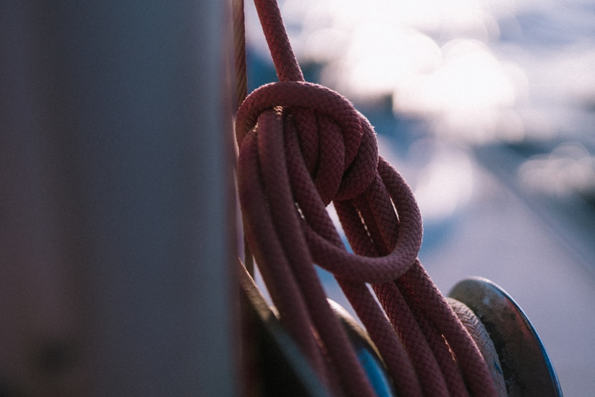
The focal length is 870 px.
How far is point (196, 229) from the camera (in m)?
0.303
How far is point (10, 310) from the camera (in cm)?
28.9
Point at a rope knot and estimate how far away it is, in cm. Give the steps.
Position in the image: (320, 135)
Edge pixels: (259, 87), (372, 178)
Apparent size = sqrt((372 - 259)**2 + (178 - 87)**2) = 145 px
Real size ~ 6.3 cm
Distance = focal length * real size / apparent size = 870 * 6.3 / 145 = 37.8 cm
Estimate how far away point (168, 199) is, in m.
0.297
